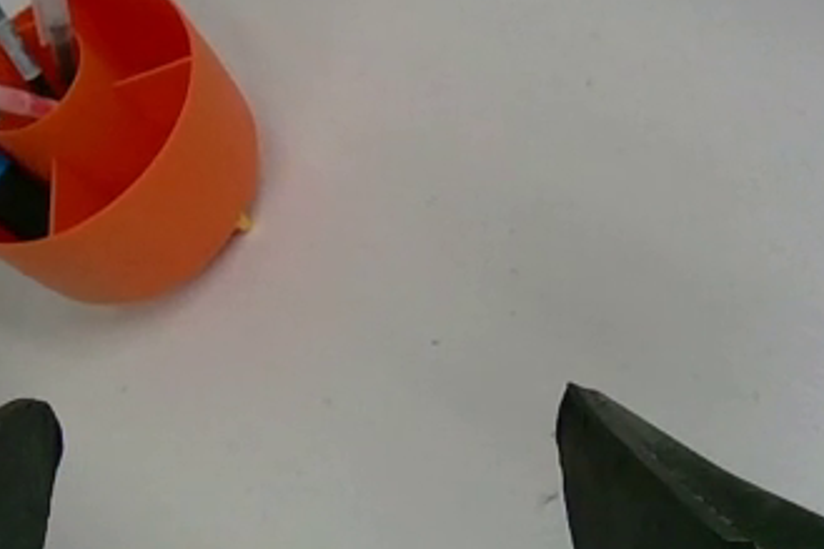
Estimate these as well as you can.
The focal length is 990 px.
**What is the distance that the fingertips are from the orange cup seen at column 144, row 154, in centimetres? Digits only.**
34

